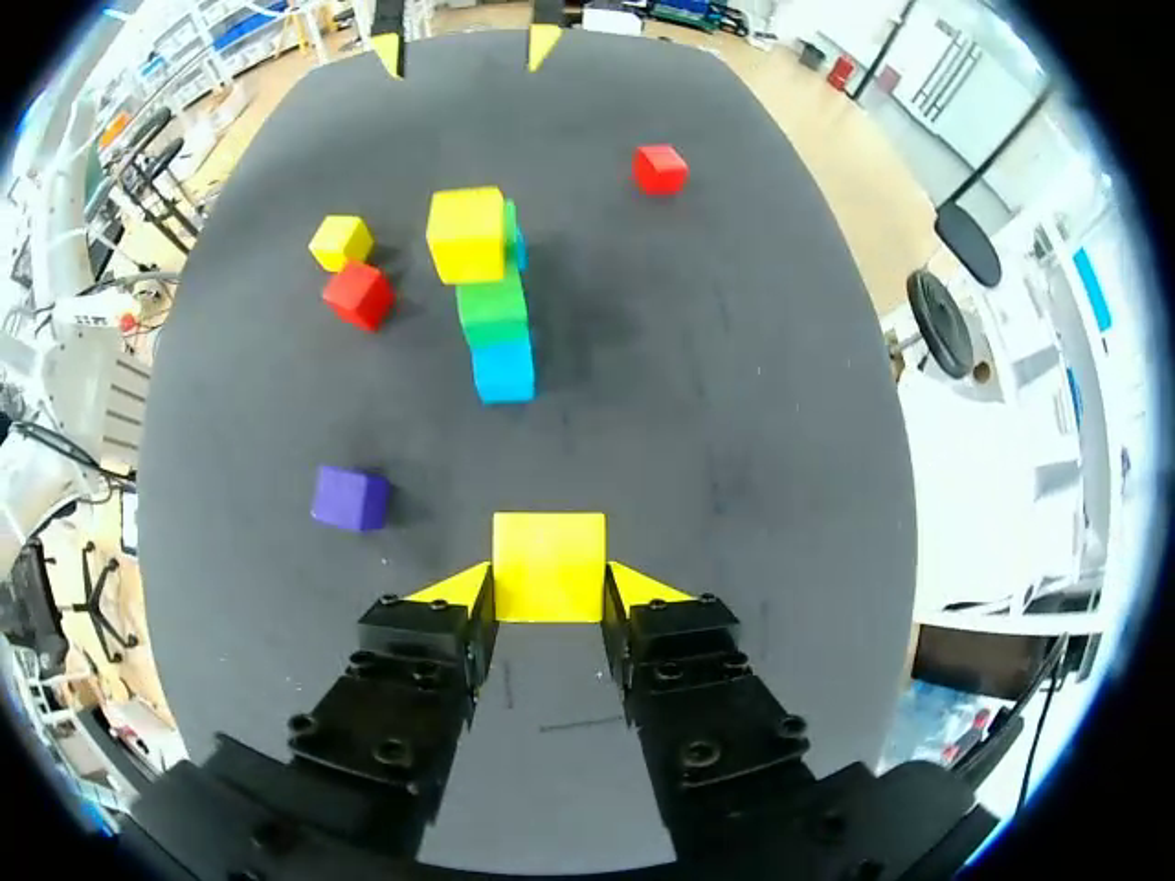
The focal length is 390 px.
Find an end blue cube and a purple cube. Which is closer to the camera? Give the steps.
End blue cube: at (503, 366), depth: about 19.2 cm
Purple cube: at (349, 496), depth: about 17.2 cm
Compare the depths: 17.2 < 19.2
Closer: purple cube
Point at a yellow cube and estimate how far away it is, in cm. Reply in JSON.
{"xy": [467, 219], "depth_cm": 14.3}
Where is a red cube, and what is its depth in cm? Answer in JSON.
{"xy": [658, 166], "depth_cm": 23.9}
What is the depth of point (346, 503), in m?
0.171
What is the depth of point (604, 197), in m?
0.261
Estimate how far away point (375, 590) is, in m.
0.191
